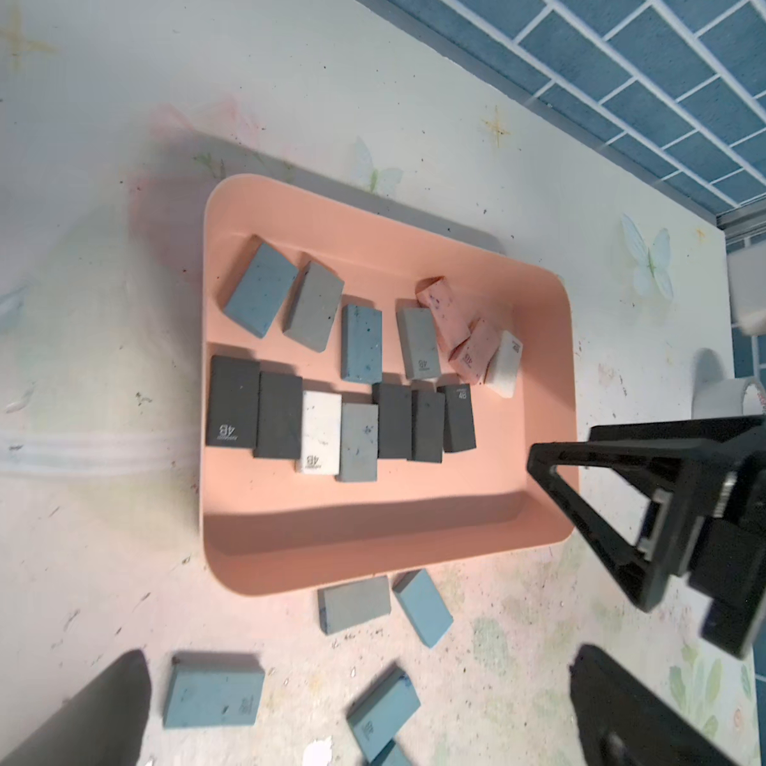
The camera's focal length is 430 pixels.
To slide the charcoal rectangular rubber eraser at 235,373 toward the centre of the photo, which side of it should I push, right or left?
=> Left
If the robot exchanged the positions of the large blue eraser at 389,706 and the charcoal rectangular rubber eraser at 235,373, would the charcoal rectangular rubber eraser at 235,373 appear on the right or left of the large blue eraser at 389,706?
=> Right
